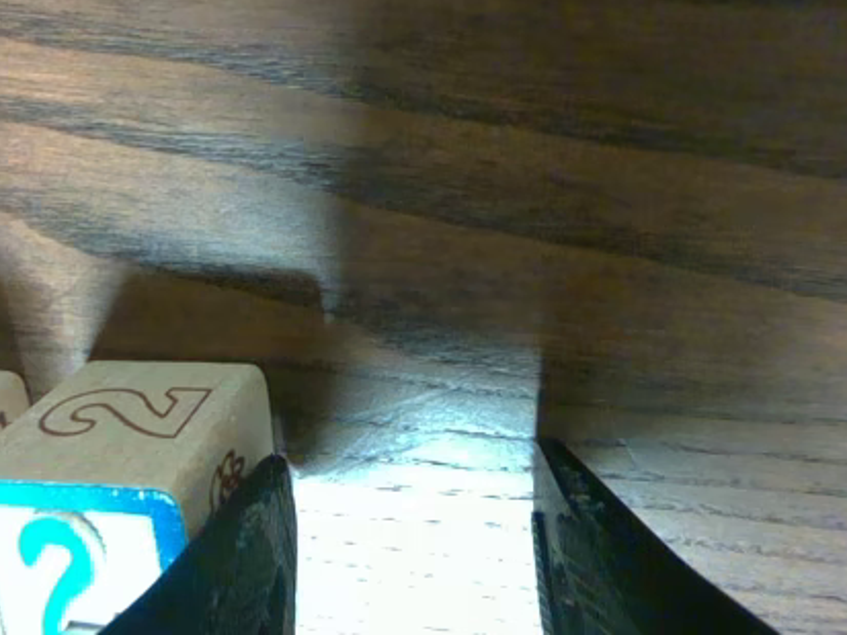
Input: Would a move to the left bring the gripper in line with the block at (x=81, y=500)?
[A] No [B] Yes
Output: B
